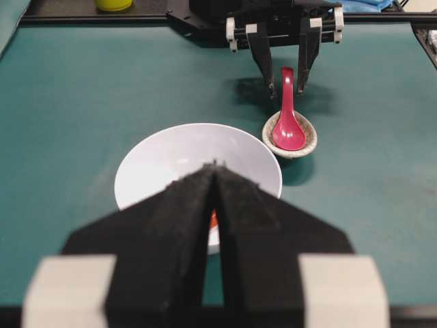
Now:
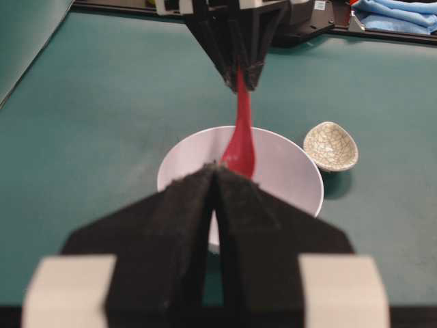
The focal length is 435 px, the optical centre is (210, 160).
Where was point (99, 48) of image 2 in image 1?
[51, 60]
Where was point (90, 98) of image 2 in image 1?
[45, 112]
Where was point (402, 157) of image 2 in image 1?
[361, 136]
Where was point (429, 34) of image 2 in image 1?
[379, 11]
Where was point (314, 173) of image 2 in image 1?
[272, 162]
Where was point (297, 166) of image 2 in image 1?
[254, 157]
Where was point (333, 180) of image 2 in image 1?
[295, 167]
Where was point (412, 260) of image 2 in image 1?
[378, 236]
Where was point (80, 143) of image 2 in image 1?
[37, 159]
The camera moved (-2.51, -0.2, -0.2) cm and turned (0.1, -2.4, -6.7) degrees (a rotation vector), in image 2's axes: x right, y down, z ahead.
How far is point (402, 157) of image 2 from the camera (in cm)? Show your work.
Match in image 1: (361, 136)
Lens distortion: small
With the camera's turn undone = (361, 136) rotated by (-0.1, 2.4, 6.7) degrees = (383, 156)
Parallax in x = 383 - 402 = -19 px
Pixels from centre = 383 - 210 = 173 px
Depth = (focal length * move right - pixels from centre * move ahead) / parallax = (435 * (-2.51) - 173 * (-0.2)) / (-19) = (-1091.85 - (-34.6)) / (-19) = -1057.25 / (-19) = 55.6 cm
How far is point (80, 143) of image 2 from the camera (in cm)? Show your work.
Match in image 1: (37, 159)
Lens distortion: small
With the camera's turn undone = (37, 159) rotated by (-0.1, 2.4, 6.7) degrees = (59, 141)
Parallax in x = 59 - 80 = -21 px
Pixels from centre = 59 - 210 = -151 px
Depth = (focal length * move right - pixels from centre * move ahead) / parallax = (435 * (-2.51) - (-151) * (-0.2)) / (-21) = (-1091.85 - 30.2) / (-21) = -1122.05 / (-21) = 53.4 cm
